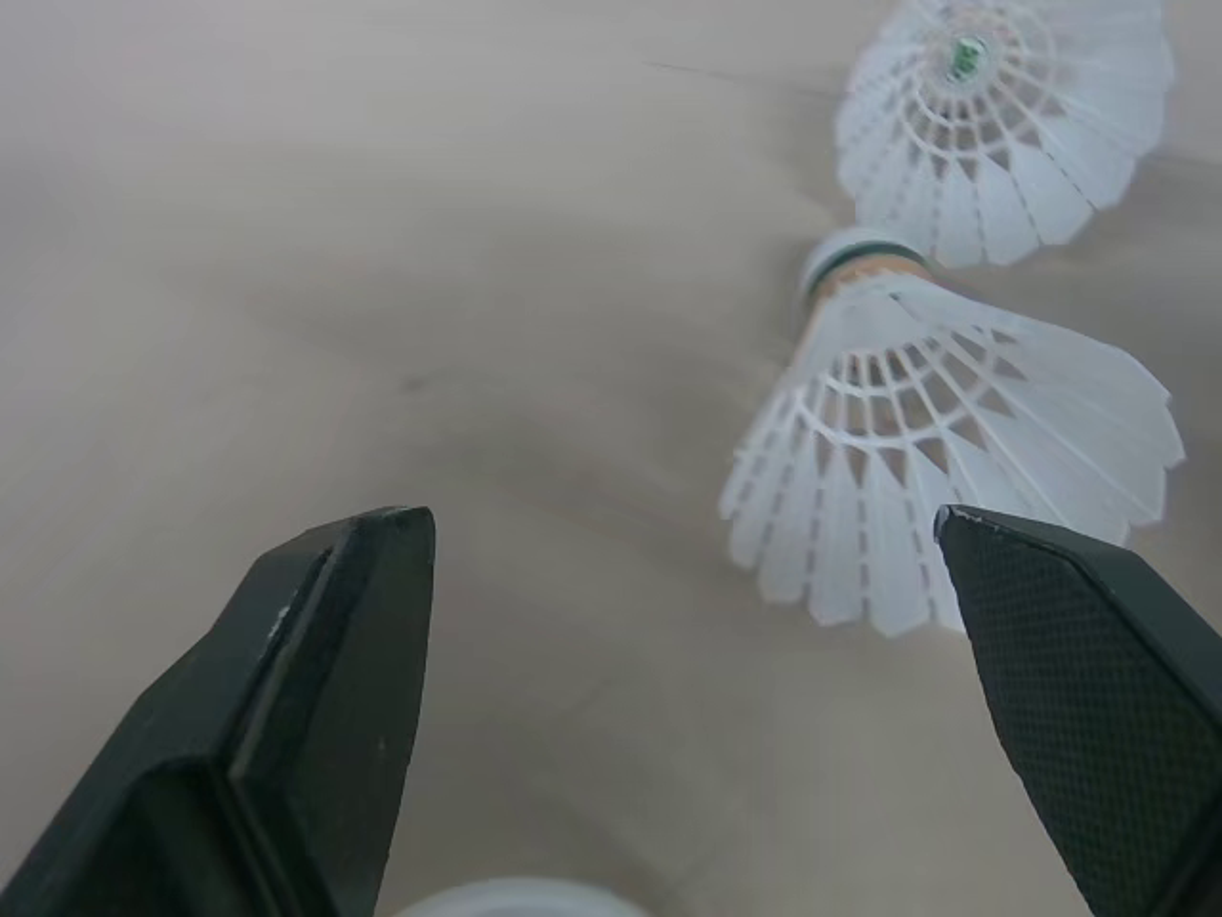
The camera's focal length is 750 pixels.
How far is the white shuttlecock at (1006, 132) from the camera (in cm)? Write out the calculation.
Physical size ~ 7.2 cm
Edge pixels: (837, 132), (1161, 132)
Apparent size = 1161 - 837 = 324 px
Distance = focal length * physical size / apparent size = 750 * 7.2 / 324 = 16.7 cm
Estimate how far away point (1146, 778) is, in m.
0.063
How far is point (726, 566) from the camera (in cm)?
13.3
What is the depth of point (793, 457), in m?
0.140
